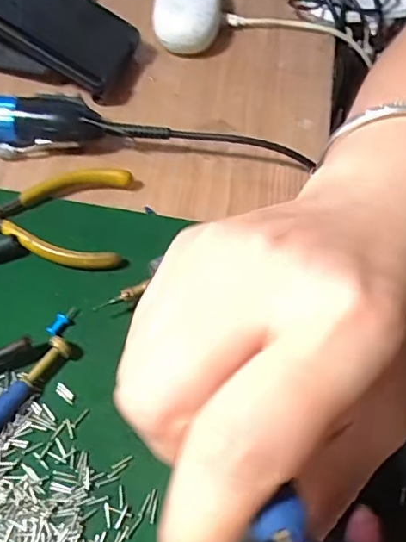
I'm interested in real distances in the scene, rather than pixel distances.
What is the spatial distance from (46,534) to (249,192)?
0.255 m

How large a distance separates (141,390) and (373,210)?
3.23 inches

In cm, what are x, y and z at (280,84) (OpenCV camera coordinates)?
(6.2, -15.0, 44.0)

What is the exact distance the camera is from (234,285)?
0.117m

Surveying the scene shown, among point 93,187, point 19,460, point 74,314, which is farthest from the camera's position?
point 93,187

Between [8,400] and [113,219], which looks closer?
[8,400]

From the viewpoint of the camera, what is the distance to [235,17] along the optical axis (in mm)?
470

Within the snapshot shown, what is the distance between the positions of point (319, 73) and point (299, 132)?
0.058 m

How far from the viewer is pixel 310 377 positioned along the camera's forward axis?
100 millimetres

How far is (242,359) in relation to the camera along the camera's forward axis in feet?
0.352

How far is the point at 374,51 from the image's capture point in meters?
0.508

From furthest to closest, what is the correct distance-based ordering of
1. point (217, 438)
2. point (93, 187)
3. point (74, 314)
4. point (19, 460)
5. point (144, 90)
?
point (144, 90) → point (93, 187) → point (74, 314) → point (19, 460) → point (217, 438)

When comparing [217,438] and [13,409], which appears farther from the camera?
[13,409]

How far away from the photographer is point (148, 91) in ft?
1.403

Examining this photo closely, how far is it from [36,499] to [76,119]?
0.250 m

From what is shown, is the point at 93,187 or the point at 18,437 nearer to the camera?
the point at 18,437

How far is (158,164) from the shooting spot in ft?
1.265

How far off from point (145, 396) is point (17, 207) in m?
0.272

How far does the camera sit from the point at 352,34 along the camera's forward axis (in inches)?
19.23

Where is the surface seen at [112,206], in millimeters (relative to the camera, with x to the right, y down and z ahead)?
(-64, -45, 362)

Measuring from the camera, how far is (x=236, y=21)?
47.2 cm

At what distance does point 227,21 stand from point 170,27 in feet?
0.203

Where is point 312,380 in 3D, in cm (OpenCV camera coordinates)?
(2.1, 2.1, 9.9)
